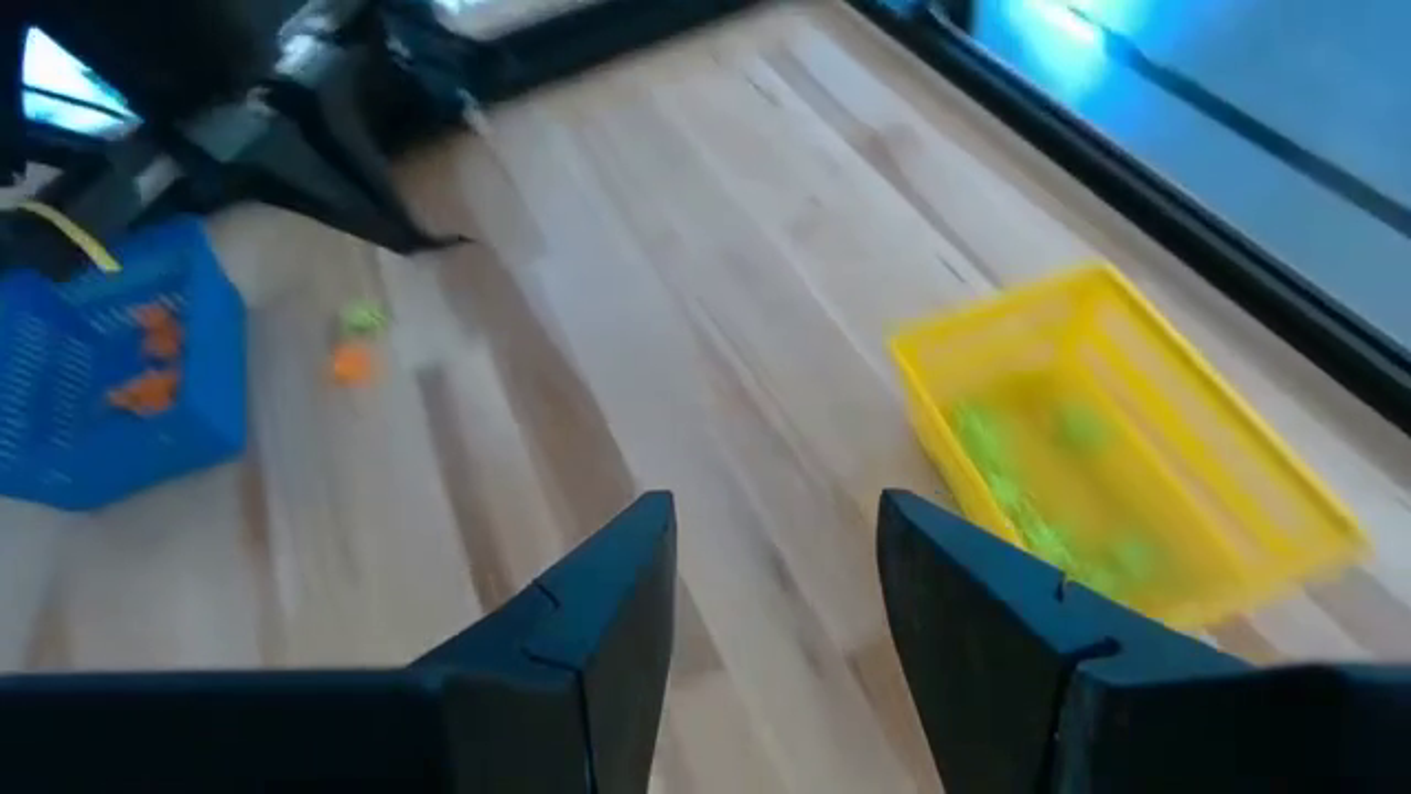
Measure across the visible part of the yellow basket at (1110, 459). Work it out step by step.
Real size ≈ 15.2 cm
Opposite edges: (963, 311), (1249, 608)
Size in the image = √((1249 − 963)² + (608 − 311)²) = 412 px
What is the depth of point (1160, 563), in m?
0.296
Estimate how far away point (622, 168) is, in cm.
49.0
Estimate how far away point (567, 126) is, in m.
0.523
